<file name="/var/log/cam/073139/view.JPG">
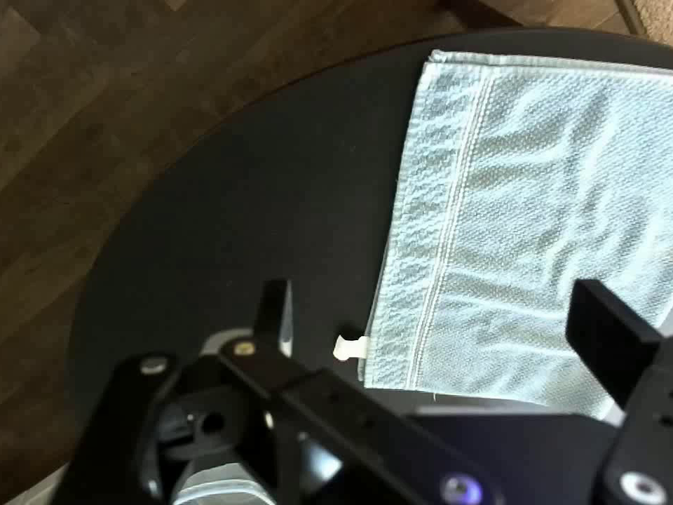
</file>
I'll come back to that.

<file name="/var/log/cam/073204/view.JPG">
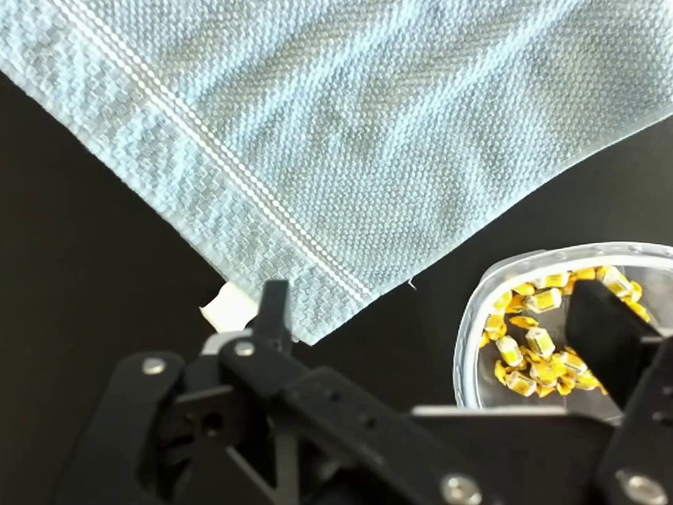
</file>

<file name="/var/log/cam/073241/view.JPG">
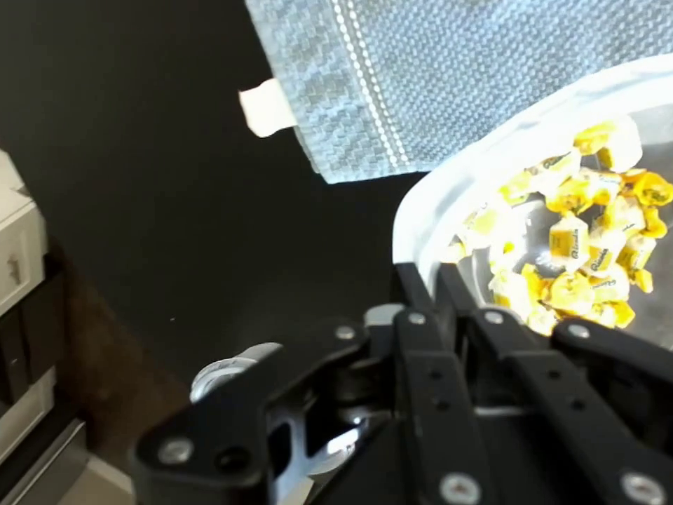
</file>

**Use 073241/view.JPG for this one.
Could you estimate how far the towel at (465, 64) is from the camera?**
29.5 centimeters

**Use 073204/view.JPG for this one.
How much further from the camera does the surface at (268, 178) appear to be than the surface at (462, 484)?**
27.5 centimeters

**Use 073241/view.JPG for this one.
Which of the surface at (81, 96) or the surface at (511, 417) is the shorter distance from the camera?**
The surface at (511, 417)

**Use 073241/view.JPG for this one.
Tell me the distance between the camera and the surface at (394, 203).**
37.9 centimeters

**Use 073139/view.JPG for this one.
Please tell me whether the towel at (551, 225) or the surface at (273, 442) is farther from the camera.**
The towel at (551, 225)

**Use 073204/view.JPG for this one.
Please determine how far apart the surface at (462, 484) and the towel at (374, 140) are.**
28.4 centimeters

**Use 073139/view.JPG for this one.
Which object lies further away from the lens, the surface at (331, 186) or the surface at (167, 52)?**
The surface at (167, 52)

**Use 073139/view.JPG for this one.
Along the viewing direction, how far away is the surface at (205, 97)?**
122.3 centimeters

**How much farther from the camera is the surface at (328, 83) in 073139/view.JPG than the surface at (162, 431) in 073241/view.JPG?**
37.0 centimeters

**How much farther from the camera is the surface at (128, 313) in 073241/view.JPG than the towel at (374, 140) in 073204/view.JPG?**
30.0 centimeters

